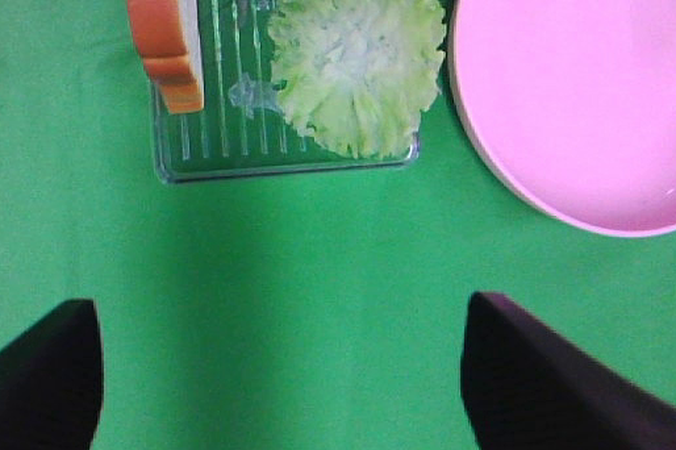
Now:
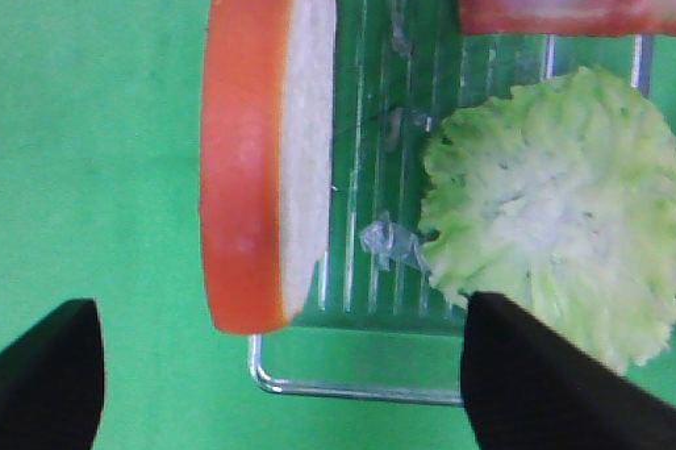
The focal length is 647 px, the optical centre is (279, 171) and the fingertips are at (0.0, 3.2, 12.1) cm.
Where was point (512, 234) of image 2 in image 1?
[337, 75]
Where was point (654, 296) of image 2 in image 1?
[425, 60]
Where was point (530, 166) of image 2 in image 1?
[341, 22]
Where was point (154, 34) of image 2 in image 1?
out of view
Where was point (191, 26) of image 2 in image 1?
out of view
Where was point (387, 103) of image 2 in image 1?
out of view
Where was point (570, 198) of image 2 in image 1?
[369, 32]
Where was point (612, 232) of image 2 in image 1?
[396, 38]
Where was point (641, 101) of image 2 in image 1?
out of view
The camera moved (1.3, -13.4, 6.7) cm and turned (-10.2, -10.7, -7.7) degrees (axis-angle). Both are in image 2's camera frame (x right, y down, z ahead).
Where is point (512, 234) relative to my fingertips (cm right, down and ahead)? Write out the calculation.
In image 1: (337, 75)
Lens distortion: small
With the camera's turn undone = (337, 75) rotated by (10.2, 10.7, 7.7) degrees = (490, -35)
Disparity in y = -35 - 234 = -269 px
Pixels from centre = -35 - 171 = -206 px
Depth = (focal length * move down - pixels from centre * move ahead) / disparity = (647 * (-13.4) - (-206) * 6.7) / (-269) = (-8669.8 - (-1380.2)) / (-269) = -7289.6 / (-269) = 27.1 cm
Right of the camera = (x - centre x) * depth / focal length = (512 - 279) * 27.1 / 647 = 9.8 cm
Down from the camera = (y - centre y) * depth / focal length = (234 - 171) * 27.1 / 647 = 2.6 cm
Offset = (right, down, depth) - fingertips = (9.8, 2.6, 27.1) - (0.0, 3.2, 12.1) = (9.8, -0.6, 15.0) cm
If I closed now, would that point be between the fingertips? no
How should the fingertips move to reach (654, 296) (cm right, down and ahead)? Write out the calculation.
In image 1: (425, 60)
Lens distortion: small
With the camera's turn undone = (425, 60) rotated by (10.2, 10.7, 7.7) degrees = (594, -43)
Disparity in y = -43 - 296 = -339 px
Pixels from centre = -43 - 171 = -214 px
Depth = (focal length * move down - pixels from centre * move ahead) / disparity = (647 * (-13.4) - (-214) * 6.7) / (-339) = (-8669.8 - (-1433.8)) / (-339) = -7236 / (-339) = 21.3 cm
Right of the camera ~ 12.1 cm
Down from the camera ~ 4.1 cm
Offset = (right, down, depth) - fingertips = (12.1, 4.1, 21.3) - (0.0, 3.2, 12.1) = (12.1, 0.9, 9.2) cm
If I closed now, would that point be between the fingertips? no
